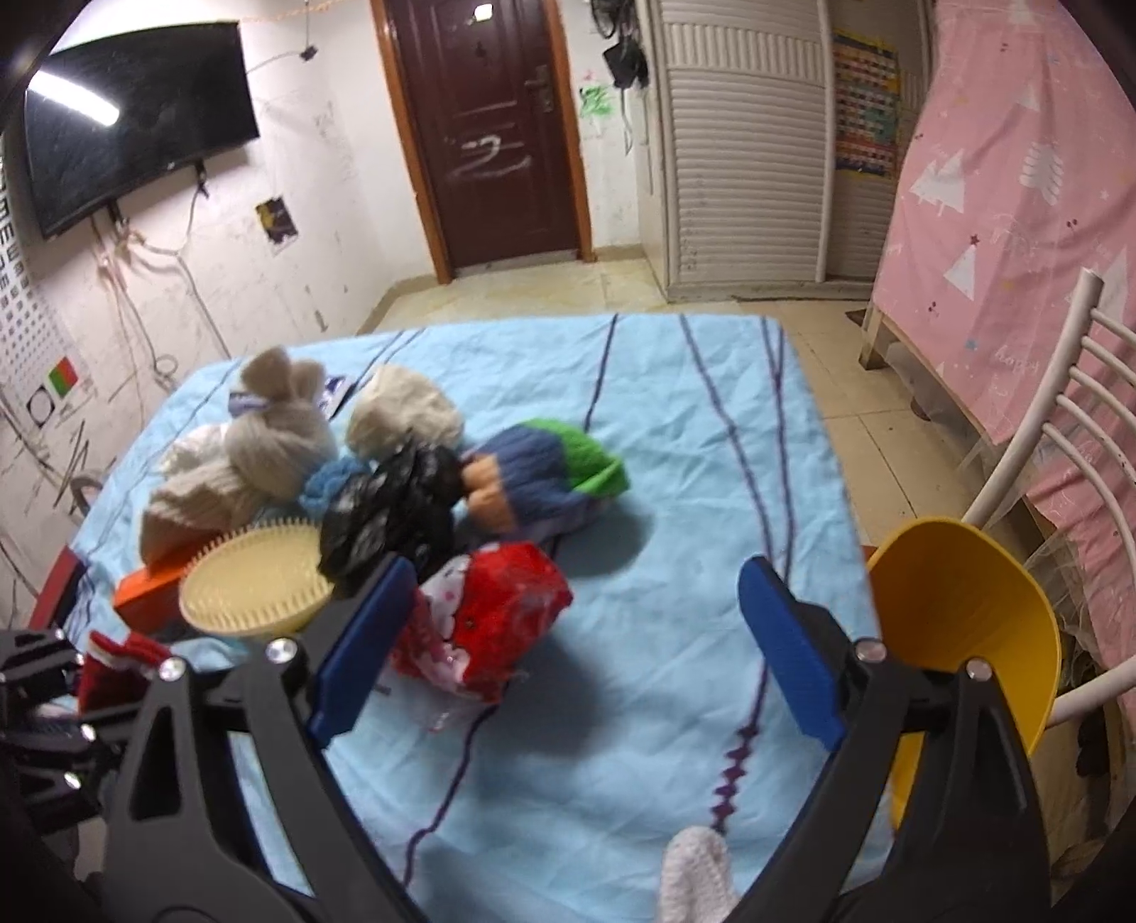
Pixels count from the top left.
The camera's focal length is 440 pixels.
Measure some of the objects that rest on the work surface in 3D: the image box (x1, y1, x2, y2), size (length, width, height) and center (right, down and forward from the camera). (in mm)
1. blue and green knit hat: [475, 419, 630, 541], [45, 38, 32], [-4, 8, 164] mm

